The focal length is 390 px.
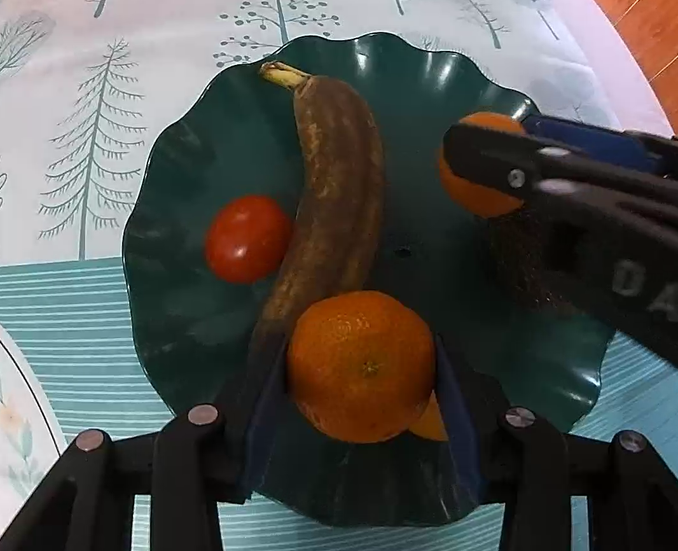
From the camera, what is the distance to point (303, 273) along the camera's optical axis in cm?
14.0

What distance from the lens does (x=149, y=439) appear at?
0.258 feet

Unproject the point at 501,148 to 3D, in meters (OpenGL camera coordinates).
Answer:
(0.046, 0.036, -0.101)

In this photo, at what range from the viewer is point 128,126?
179 mm

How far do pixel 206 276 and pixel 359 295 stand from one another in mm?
73

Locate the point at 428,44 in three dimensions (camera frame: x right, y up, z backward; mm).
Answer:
(60, 155, -226)

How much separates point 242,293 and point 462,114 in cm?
15.0

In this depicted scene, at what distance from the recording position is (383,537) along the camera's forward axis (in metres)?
0.153

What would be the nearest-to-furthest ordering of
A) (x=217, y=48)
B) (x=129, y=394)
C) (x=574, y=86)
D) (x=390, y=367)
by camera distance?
(x=390, y=367), (x=129, y=394), (x=217, y=48), (x=574, y=86)

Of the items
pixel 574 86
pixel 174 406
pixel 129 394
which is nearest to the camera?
pixel 174 406

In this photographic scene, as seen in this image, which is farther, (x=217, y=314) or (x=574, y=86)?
(x=574, y=86)

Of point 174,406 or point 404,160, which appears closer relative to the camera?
point 174,406

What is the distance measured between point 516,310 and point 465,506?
97mm

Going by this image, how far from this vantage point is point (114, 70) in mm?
185

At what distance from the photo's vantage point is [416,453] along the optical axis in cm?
15.1

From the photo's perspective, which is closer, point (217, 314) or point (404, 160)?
point (217, 314)

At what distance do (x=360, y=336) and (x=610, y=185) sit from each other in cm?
7.1

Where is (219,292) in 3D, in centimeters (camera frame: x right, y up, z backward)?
(-4.9, -0.8, -15.5)

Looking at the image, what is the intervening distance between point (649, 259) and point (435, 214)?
0.145m

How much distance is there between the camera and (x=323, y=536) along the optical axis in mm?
150

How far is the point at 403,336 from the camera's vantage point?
106 mm

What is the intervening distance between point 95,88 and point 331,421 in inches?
8.68

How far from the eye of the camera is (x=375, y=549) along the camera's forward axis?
5.95 inches
